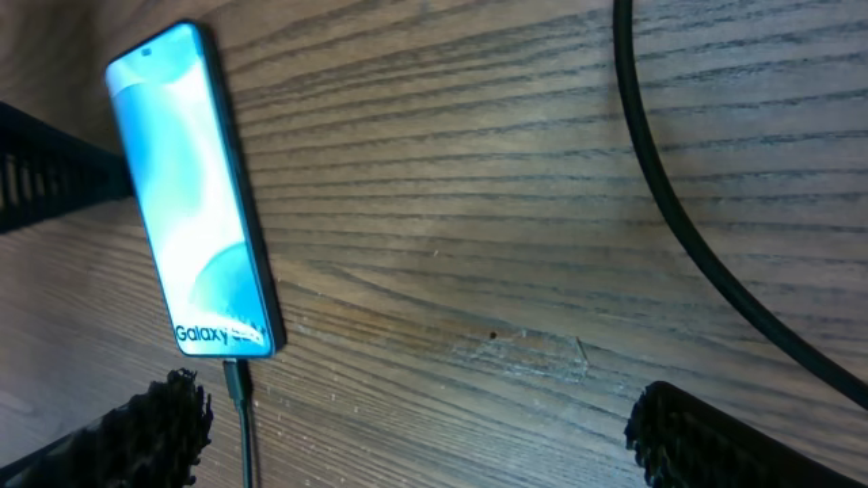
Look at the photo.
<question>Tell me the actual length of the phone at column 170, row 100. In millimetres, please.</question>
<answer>151</answer>
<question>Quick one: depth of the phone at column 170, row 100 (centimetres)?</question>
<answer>19.8</answer>
